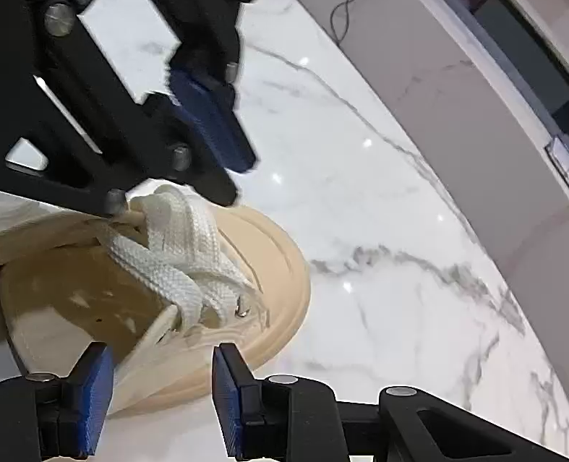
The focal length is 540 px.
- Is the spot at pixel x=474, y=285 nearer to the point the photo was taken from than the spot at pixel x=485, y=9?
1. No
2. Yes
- 2. Yes
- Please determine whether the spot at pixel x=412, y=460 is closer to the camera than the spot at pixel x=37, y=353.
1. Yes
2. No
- 1. Yes
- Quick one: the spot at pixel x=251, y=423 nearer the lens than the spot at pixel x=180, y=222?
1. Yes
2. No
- 1. Yes
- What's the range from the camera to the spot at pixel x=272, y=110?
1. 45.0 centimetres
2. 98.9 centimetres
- 1. 45.0 centimetres
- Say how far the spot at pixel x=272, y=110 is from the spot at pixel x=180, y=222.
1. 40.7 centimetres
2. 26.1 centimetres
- 2. 26.1 centimetres
